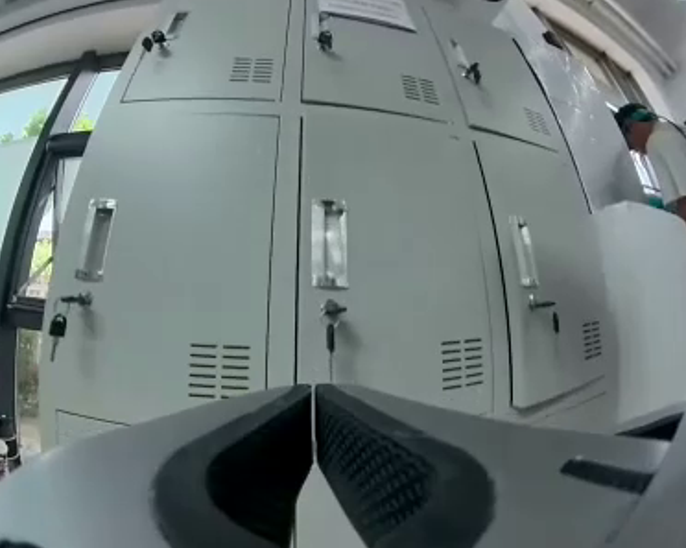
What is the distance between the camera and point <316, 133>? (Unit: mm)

363 mm

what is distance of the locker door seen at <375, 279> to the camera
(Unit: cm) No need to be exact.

34 cm

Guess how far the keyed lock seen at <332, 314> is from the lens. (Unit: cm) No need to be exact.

31 cm

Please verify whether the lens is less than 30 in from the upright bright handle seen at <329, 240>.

Yep

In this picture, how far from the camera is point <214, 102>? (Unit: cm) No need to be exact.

34 cm

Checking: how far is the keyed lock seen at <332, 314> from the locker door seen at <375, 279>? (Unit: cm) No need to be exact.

7 cm

